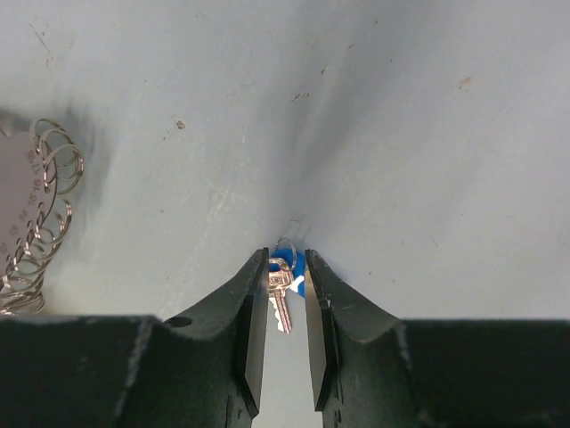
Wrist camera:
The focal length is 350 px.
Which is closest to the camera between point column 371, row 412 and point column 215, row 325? point column 371, row 412
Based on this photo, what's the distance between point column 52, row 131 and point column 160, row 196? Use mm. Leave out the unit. 60
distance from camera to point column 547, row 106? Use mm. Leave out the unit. 160
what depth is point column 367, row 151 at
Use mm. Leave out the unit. 171
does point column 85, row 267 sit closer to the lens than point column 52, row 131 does no
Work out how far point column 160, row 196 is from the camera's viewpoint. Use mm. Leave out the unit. 183
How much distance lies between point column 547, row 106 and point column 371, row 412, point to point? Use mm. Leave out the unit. 177
